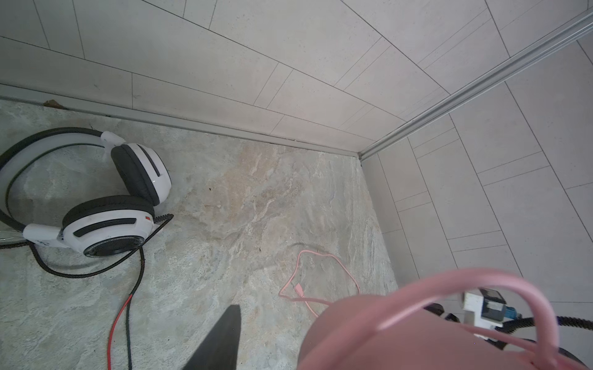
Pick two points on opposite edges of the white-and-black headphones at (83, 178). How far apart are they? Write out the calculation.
Actual span ≈ 17.4 cm
Edges: (68, 247), (94, 130)
Apparent span = √((94 − 68)² + (247 − 130)²) = 120 px
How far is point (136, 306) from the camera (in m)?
0.324
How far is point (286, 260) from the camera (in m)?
0.502
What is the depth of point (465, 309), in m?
0.311
